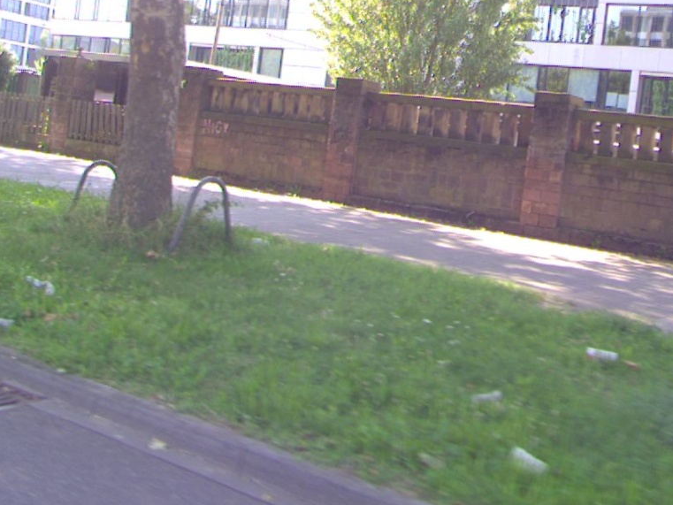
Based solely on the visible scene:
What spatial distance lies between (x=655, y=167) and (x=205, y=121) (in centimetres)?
1091

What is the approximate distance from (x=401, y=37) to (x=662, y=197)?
18.8 meters

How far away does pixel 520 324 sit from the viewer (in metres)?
7.53

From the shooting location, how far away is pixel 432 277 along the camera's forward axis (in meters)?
9.31

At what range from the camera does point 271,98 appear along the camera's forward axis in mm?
20052

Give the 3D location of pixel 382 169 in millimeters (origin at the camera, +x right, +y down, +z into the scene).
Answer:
(968, -1655, 17965)

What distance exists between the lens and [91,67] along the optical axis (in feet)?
78.8

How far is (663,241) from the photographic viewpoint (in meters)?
14.5

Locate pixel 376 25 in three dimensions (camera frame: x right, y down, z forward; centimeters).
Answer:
(141, -770, 3021)

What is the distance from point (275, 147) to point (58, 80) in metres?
7.75

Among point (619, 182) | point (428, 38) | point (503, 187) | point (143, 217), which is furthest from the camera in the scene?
point (428, 38)

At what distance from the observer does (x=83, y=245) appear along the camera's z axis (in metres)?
8.86

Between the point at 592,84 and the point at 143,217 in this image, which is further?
the point at 592,84

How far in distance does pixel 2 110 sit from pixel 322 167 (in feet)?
37.7

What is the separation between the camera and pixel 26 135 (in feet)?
82.0

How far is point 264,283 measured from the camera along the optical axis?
8084 mm

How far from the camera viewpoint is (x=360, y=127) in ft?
60.0

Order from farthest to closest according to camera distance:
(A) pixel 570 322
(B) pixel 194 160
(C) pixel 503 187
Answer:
1. (B) pixel 194 160
2. (C) pixel 503 187
3. (A) pixel 570 322

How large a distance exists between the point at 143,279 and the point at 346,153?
36.4 ft

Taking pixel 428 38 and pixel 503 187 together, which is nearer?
pixel 503 187

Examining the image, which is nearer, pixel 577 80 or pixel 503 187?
pixel 503 187

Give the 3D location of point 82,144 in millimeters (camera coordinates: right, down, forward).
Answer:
(-6527, -2733, 23519)

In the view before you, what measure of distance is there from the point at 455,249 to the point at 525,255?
1.16 m
